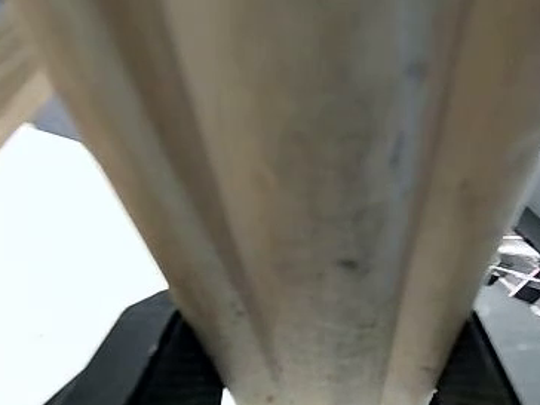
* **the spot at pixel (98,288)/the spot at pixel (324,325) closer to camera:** the spot at pixel (324,325)
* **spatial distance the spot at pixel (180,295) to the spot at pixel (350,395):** 3.6 cm
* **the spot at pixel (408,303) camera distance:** 6.1 cm
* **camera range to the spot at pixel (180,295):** 6.7 cm
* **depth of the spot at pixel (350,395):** 7.6 cm
